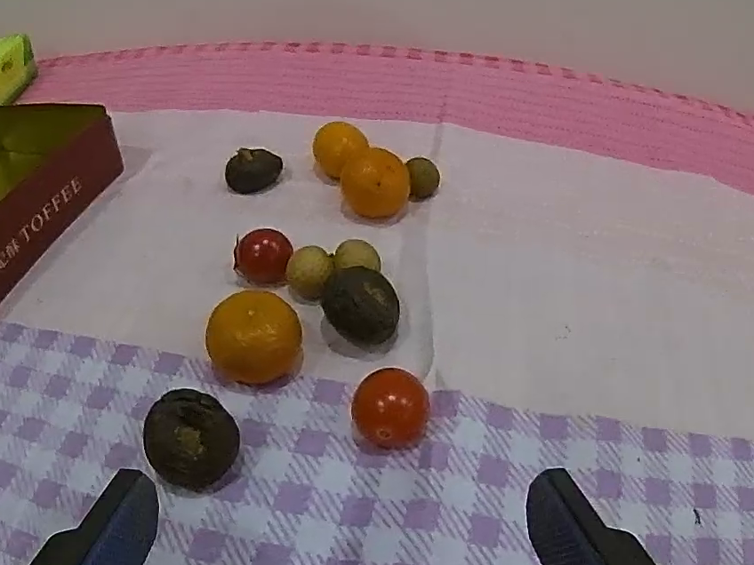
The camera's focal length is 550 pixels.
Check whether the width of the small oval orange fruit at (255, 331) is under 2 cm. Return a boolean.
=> False
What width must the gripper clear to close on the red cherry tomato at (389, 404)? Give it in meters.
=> The width across the red cherry tomato at (389, 404) works out to 0.030 m.
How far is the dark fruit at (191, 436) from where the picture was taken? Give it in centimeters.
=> Seen from the camera, the dark fruit at (191, 436) lies at a depth of 19.8 cm.
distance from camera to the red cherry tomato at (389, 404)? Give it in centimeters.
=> Measured from the camera, the red cherry tomato at (389, 404) is 20.7 cm away.
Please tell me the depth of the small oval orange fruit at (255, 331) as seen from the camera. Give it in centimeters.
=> The distance from the camera to the small oval orange fruit at (255, 331) is 22.4 cm.
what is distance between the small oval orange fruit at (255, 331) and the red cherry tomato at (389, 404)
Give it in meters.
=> The real-world distance between the small oval orange fruit at (255, 331) and the red cherry tomato at (389, 404) is approximately 0.062 m.
